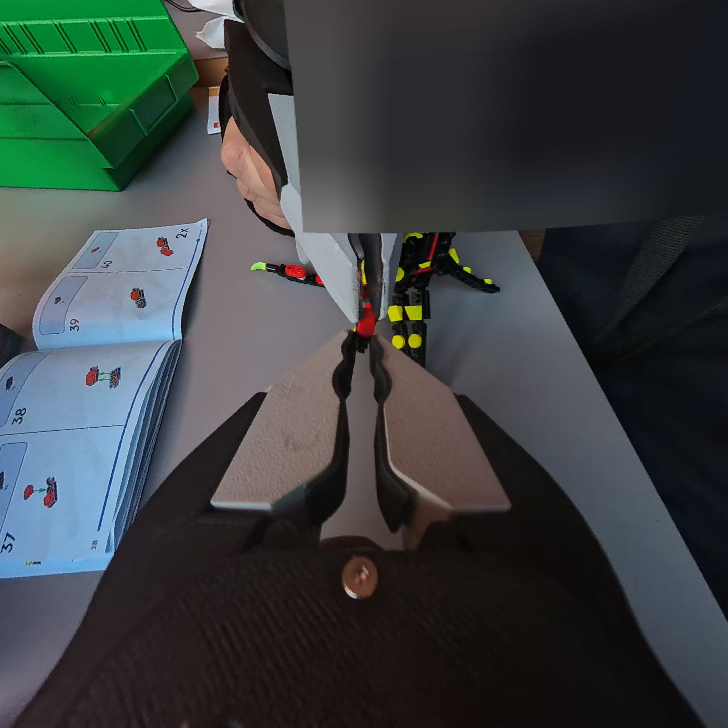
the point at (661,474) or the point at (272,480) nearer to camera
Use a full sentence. In the comparison between the point at (661,474) and the point at (272,480), the closer to the camera is the point at (272,480).
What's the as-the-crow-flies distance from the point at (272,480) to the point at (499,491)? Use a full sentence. Measured point to point, the point at (272,480) and the point at (499,491) are 5.1 cm apart.
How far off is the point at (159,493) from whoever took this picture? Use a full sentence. Relative to the camera, the point at (159,493) sits at a depth of 6.6 cm.
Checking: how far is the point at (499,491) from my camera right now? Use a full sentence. The distance from the camera to the point at (499,491) is 6.7 cm.
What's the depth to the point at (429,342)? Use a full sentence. Seen from the camera, the point at (429,342) lies at a depth of 20.5 cm.
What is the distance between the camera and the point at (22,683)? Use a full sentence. The point at (22,683) has a depth from the camera of 13.1 cm.
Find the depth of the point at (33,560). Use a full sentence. In this image, the depth of the point at (33,560) is roughly 14.8 cm.
